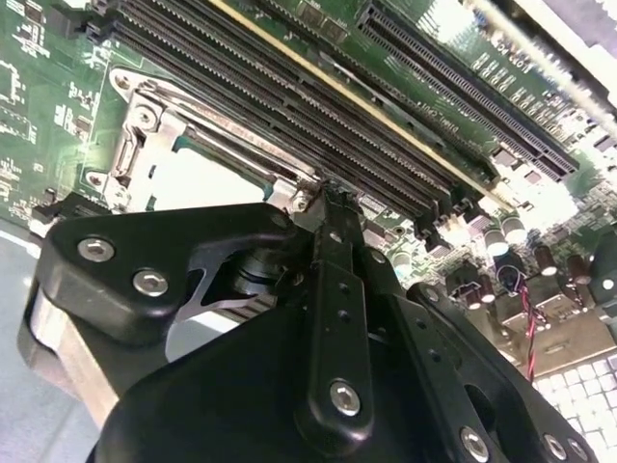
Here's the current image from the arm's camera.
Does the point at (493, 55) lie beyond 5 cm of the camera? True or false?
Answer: True.
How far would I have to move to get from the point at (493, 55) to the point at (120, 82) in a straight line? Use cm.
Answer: Approximately 12.7 cm.
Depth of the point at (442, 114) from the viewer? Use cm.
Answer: Approximately 13.2 cm.
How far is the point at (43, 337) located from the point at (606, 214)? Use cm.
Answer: Approximately 18.9 cm.
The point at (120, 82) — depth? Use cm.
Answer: Approximately 13.8 cm.
